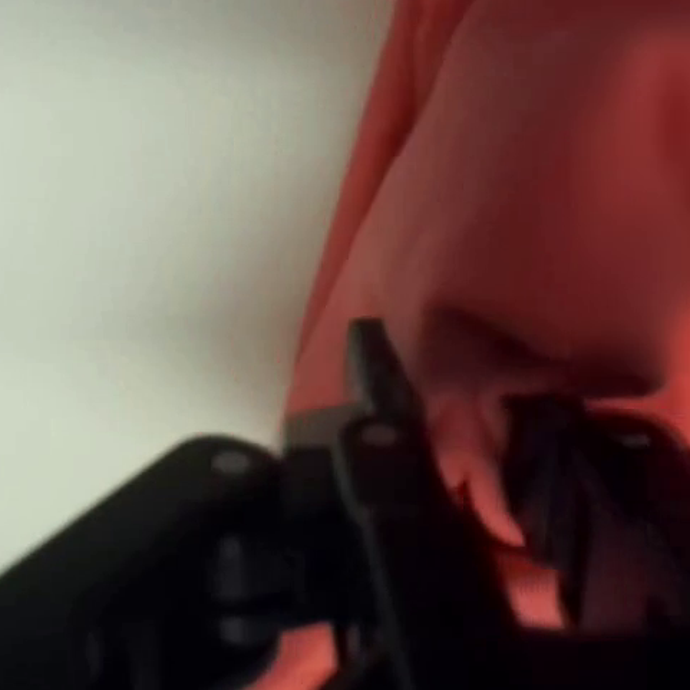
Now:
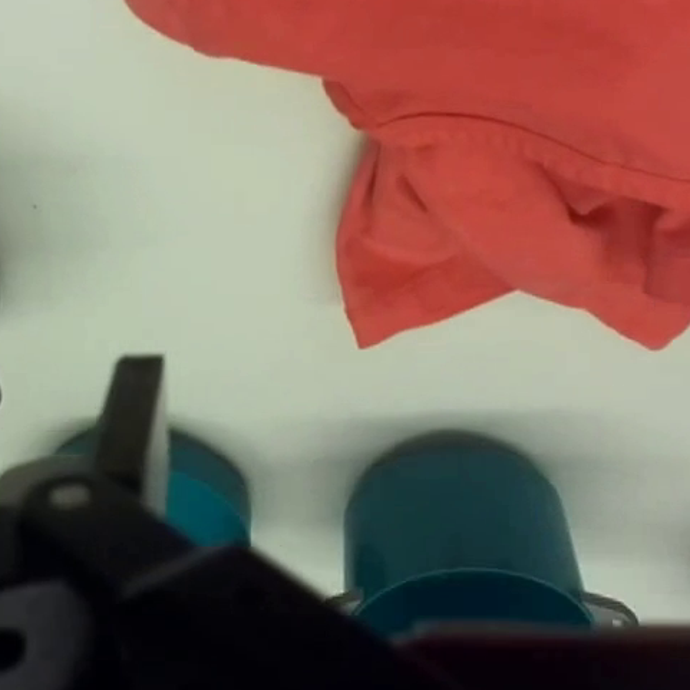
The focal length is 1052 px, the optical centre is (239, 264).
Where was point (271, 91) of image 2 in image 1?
hidden
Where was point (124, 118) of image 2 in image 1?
out of view
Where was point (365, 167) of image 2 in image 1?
hidden
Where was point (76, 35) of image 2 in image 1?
out of view
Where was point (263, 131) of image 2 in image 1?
hidden
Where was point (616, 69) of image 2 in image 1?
out of view
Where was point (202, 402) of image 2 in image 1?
out of view
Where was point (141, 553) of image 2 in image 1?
on the gripper
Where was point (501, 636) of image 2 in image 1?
on the gripper
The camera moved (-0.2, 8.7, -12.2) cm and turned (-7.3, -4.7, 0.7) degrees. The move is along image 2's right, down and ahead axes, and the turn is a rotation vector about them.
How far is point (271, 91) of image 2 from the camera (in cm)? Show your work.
Same point in image 1: hidden, so can't triangulate
Depth ≈ 40.2 cm
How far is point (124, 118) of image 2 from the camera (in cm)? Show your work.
Same point in image 1: out of view, so can't triangulate
Depth ≈ 41.4 cm
